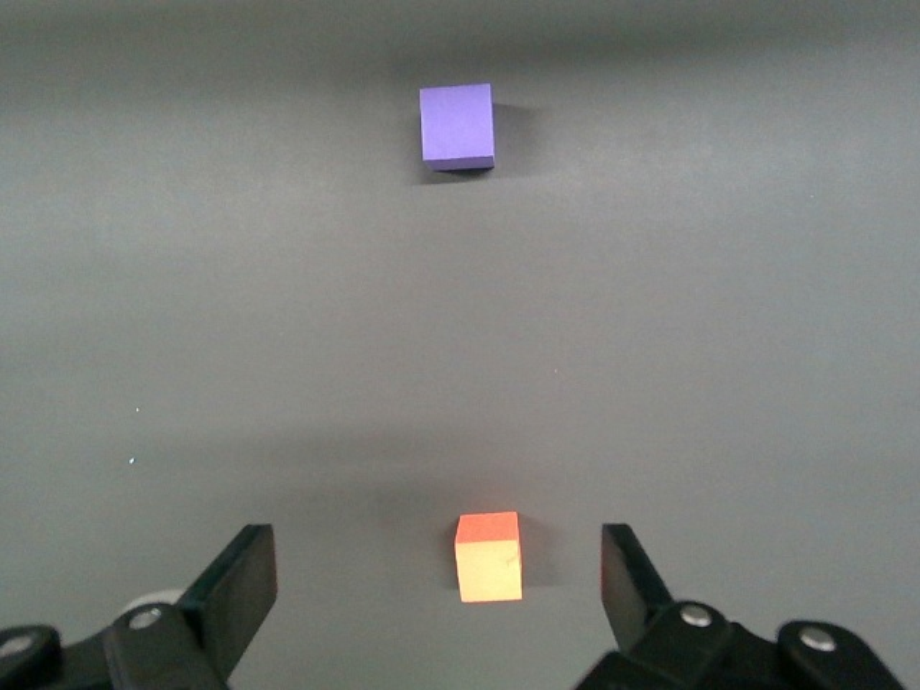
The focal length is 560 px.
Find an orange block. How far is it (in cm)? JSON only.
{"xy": [489, 555], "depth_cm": 53.3}
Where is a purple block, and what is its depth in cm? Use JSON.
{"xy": [457, 125], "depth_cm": 47.9}
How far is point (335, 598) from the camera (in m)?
0.621
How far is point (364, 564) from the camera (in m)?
0.611
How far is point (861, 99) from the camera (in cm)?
50.0
